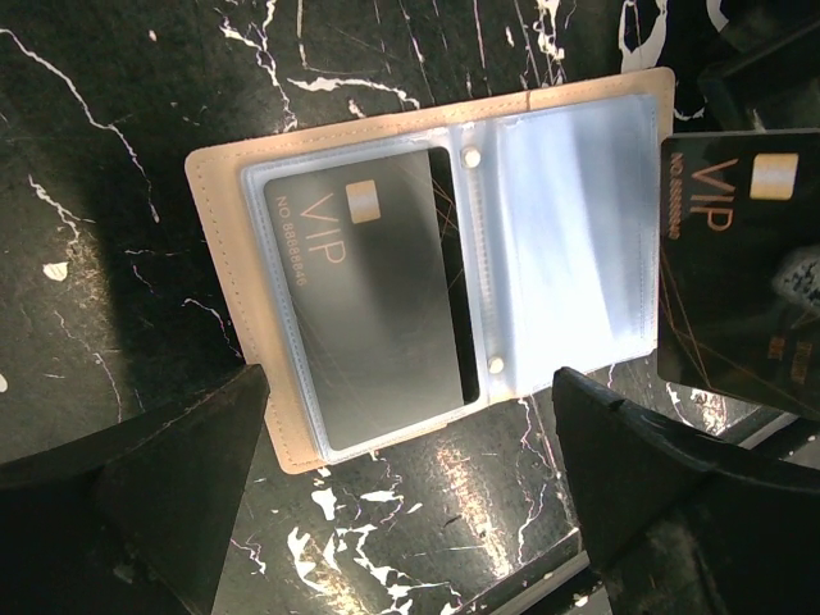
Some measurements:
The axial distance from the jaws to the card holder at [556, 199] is 5 cm.
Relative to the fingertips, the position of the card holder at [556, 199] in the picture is higher.
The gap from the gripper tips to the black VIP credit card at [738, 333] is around 10 cm.
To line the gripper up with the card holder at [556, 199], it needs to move 5 cm to the right.
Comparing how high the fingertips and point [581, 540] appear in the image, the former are higher.
